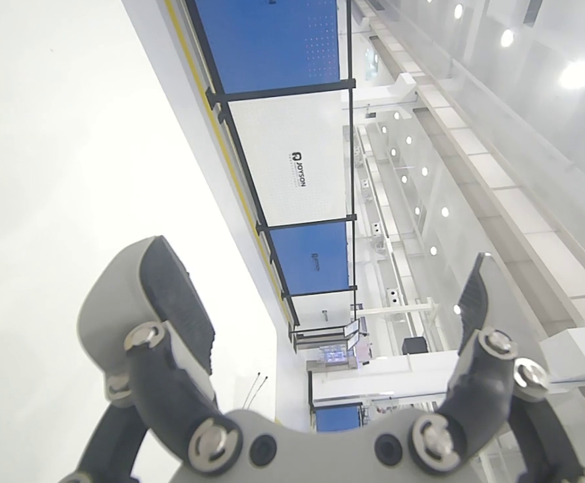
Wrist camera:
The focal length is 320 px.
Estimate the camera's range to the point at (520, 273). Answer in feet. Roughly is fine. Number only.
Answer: 12
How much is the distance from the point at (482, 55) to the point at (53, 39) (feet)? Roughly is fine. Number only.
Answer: 19
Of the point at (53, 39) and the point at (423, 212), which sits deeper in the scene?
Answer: point at (423, 212)
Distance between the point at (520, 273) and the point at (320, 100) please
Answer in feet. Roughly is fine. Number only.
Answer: 12
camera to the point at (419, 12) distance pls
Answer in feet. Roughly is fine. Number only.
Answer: 19
